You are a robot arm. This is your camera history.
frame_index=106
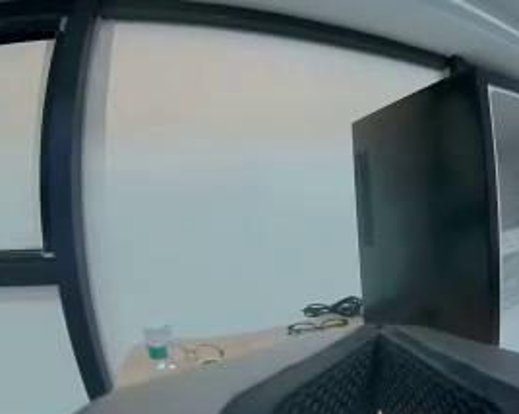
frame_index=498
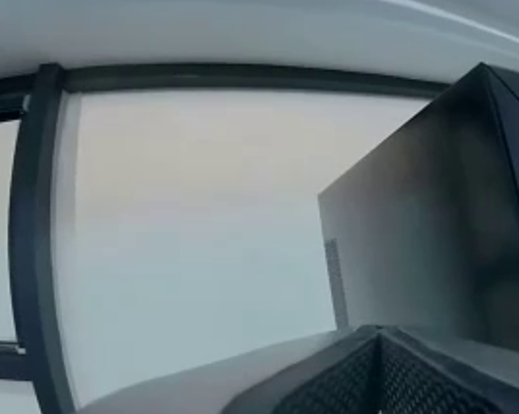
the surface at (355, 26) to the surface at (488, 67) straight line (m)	0.829
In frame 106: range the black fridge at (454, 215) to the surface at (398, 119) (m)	0.195
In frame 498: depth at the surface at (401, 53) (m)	0.861
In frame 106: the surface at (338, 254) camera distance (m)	1.102
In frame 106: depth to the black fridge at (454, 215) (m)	0.325
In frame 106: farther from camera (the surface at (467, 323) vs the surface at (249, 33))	surface at (249, 33)
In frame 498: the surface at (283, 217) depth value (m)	0.924
